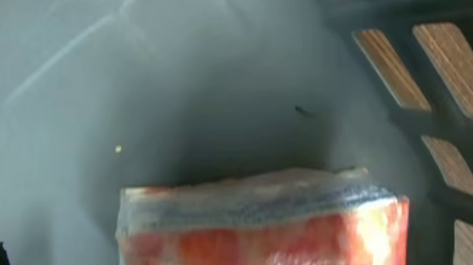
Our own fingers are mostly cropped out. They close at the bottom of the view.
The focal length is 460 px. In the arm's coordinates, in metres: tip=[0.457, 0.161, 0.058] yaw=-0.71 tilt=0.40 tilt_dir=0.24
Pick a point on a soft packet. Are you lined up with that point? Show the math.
Soft packet: at (262, 257)
Going straight down, the gripper lands at: (239, 247)
Gap right in the picture: about 0.005 m
Gap up in the picture: about -0.002 m
Picture right, in the arm's axes = (cos(yaw), sin(yaw)) = (cos(-0.71), sin(-0.71)) = (0.758, -0.652)
Picture up, in the arm's axes = (-sin(yaw), cos(yaw)) = (0.652, 0.758)
Move = gap right * picture right + gap up * picture up = 0.005 * (0.758, -0.652) + (-0.002) * (0.652, 0.758) = (0.002, -0.005) m
New position = tip + move = (0.457, 0.161) + (0.002, -0.005) = (0.459, 0.156) m
Length of the move = sqrt(0.002^2 + (-0.005)^2) = 0.005 m
Lined up (within 0.02 m)? 0.005 < 0.02, so yes
